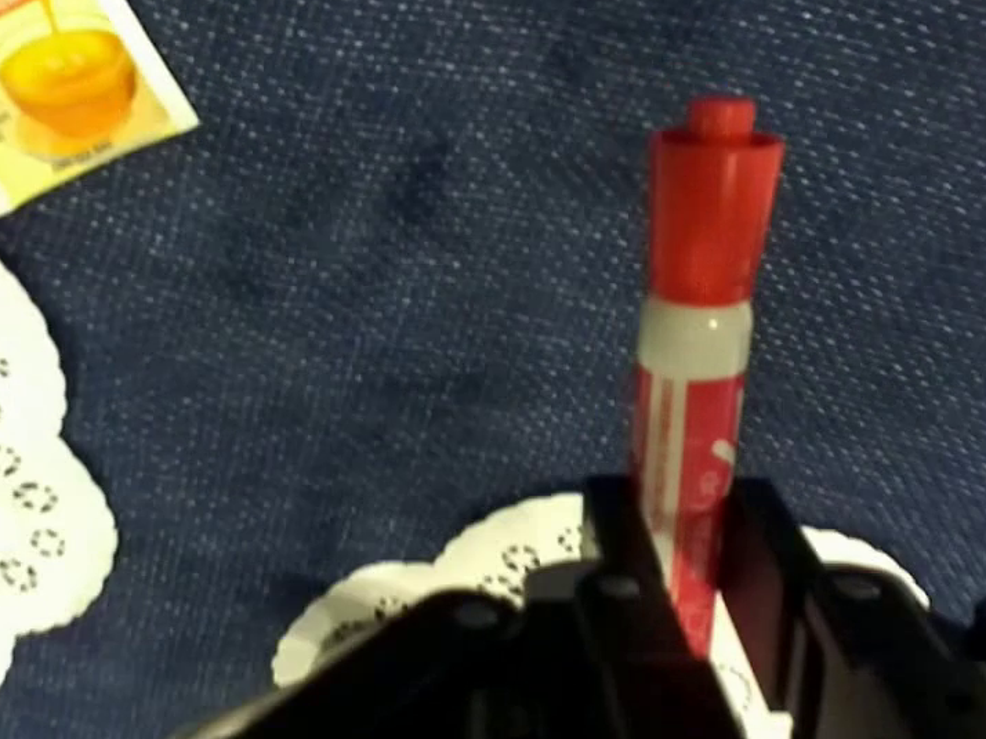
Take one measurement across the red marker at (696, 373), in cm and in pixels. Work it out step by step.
Actual span ≈ 1.6 cm
Edge pixels: (638, 365), (743, 380)
Apparent span = √((743 − 638)² + (380 − 365)²) = 106 px
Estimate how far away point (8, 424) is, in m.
0.27
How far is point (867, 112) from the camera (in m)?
0.23
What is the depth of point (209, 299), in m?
0.25
